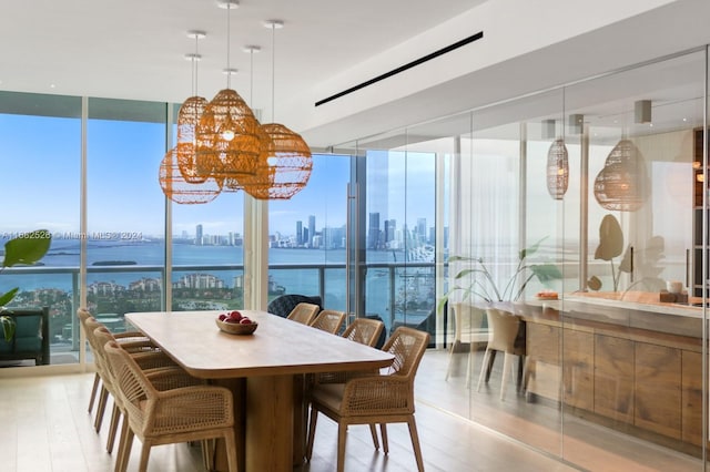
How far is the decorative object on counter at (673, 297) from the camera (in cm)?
430.5
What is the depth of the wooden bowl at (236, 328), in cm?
535.9
